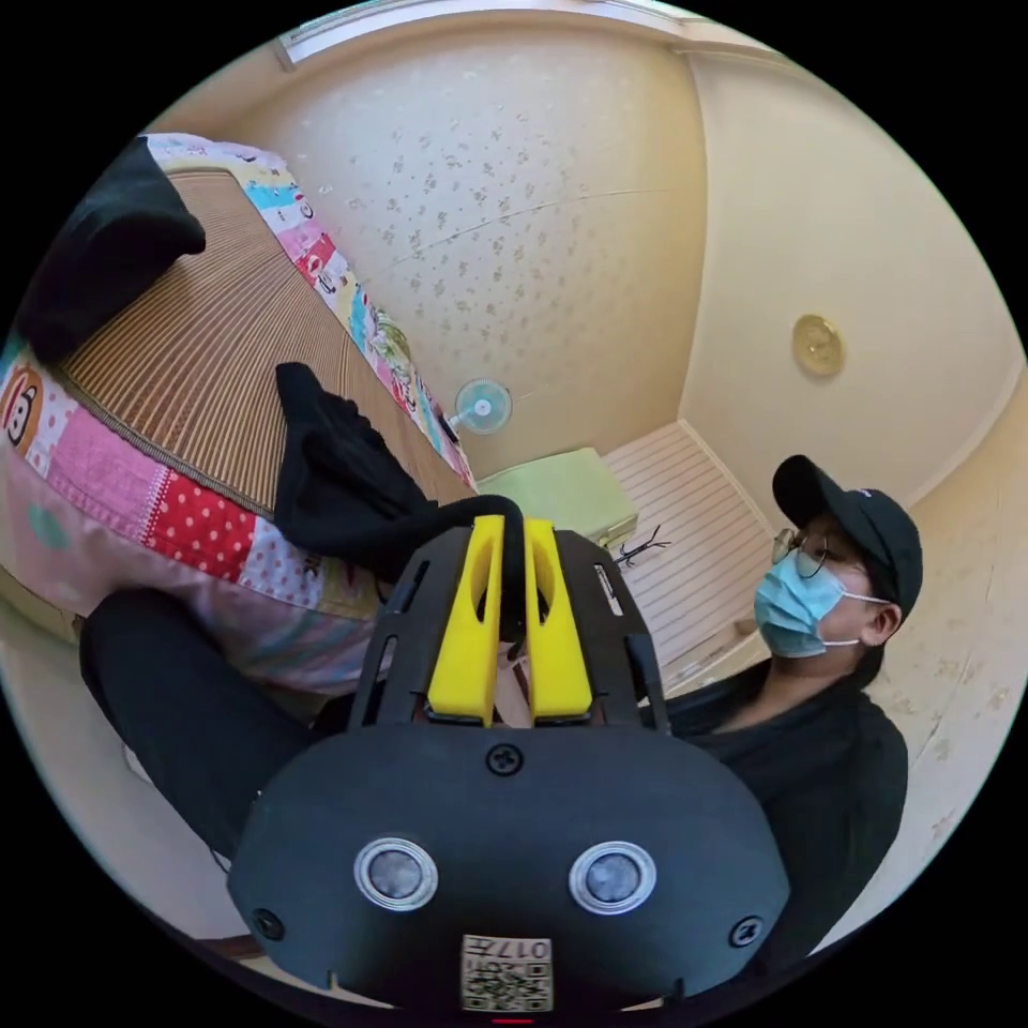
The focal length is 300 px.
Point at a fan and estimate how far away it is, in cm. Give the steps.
Location: (483, 405)
Endpoints: (455, 402), (511, 411)
Apparent size = √((511 - 455)² + (411 - 402)²) = 57 px
Real size ≈ 43.9 cm
Distance = focal length · real size / apparent size = 300 · 43.9 / 57 = 231.1 cm
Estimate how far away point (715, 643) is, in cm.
282.5
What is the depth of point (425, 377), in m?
2.15
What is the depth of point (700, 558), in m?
3.20
